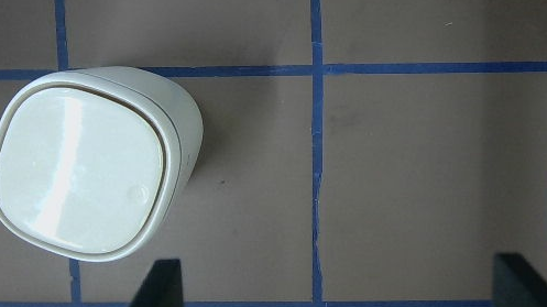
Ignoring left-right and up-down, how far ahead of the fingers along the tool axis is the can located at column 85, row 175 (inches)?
around 7.8 in

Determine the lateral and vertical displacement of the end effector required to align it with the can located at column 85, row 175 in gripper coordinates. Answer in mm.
left by 162 mm, down by 26 mm

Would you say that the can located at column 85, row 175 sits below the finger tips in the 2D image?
no

